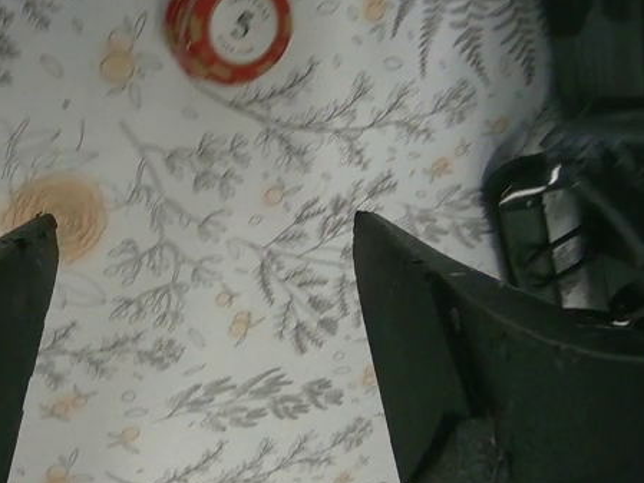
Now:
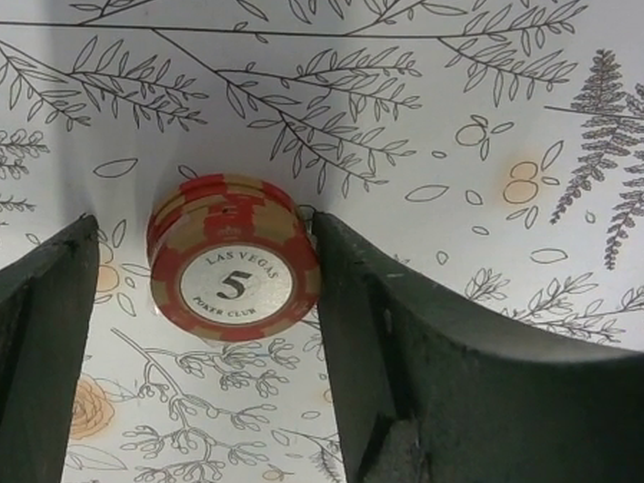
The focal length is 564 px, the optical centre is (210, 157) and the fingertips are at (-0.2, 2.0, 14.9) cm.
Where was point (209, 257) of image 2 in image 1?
out of view
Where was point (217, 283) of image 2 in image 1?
[229, 24]
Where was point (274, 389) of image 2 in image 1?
[232, 190]
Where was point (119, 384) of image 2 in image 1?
[115, 189]
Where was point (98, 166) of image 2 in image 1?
out of view
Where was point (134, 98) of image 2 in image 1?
out of view
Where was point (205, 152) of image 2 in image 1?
out of view
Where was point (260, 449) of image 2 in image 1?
[217, 264]
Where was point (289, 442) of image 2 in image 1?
[238, 253]
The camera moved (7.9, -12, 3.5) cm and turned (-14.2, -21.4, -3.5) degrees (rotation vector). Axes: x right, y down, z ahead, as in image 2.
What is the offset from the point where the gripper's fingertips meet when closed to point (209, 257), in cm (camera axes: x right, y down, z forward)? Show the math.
Same point in image 1: out of view, so can't triangulate
Depth ≈ 12.6 cm
Right of the camera = (x - centre x) · depth / focal length = (209 - 210) · 12.6 / 564 = 0.0 cm
Down from the camera = (y - centre y) · depth / focal length = (257 - 157) · 12.6 / 564 = 2.2 cm
Offset = (right, down, depth) - fingertips = (0.0, 2.2, 12.6) - (-0.2, 2.0, 14.9) = (0.2, 0.2, -2.3) cm
Between the fingers? maybe
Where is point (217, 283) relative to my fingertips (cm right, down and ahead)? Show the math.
Same point in image 1: (229, 24)
Lens distortion: small
Corrected for the turn = (229, 24) rotated by (14.2, 21.4, 3.5) degrees = (484, -151)
Disparity in y = -151 - 283 = -434 px
Pixels from centre = -151 - 157 = -308 px
Depth = (focal length · move down - pixels from centre · move ahead) / disparity = (564 · (-12) - (-308) · 3.5) / (-434) = (-6768 - (-1078)) / (-434) = -5690 / (-434) = 13.1 cm
Right of the camera = (x - centre x) · depth / focal length = (217 - 210) · 13.1 / 564 = 0.2 cm
Down from the camera = (y - centre y) · depth / focal length = (283 - 157) · 13.1 / 564 = 2.9 cm
Offset = (right, down, depth) - fingertips = (0.2, 2.9, 13.1) - (-0.2, 2.0, 14.9) = (0.4, 0.9, -1.8) cm
Between the fingers? yes
